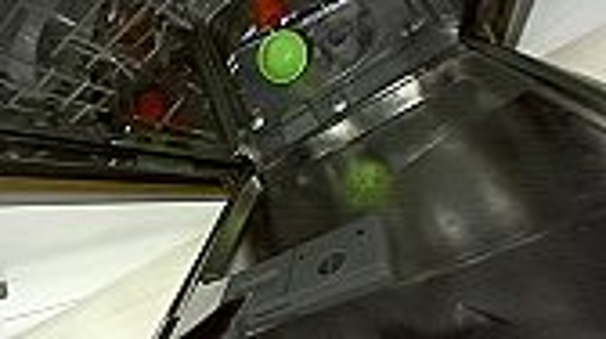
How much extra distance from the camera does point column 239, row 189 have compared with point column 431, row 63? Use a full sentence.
Point column 239, row 189 is farther from the camera than point column 431, row 63 by 4.3 inches.

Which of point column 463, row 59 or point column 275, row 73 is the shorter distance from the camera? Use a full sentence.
Of the two, point column 463, row 59 and point column 275, row 73, the one nearest the camera is point column 463, row 59.

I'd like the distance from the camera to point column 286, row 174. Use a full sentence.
The range from the camera to point column 286, row 174 is 27.4 inches.

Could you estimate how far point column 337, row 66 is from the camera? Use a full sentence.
The distance from the camera to point column 337, row 66 comes out to 27.5 inches.

